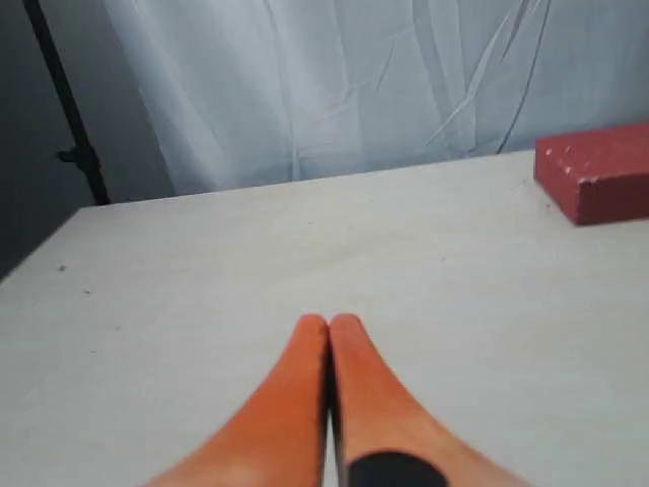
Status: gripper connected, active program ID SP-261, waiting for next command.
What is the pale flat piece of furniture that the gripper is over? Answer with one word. Table
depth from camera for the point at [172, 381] Around 15.4 in.
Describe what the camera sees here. Two orange gripper fingers point forward over a pale, mostly empty tabletop with a few small dark marks. A dark red block sits near the far right edge. Behind the table hangs a light, wrinkled sheet, with a black pole on the left.
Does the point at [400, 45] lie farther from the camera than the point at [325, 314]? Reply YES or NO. YES.
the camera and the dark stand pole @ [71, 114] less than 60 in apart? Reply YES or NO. YES.
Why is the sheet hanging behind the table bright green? It isn't green; it's a pale bluish grey.
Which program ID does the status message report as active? The active program ID is SP-261.
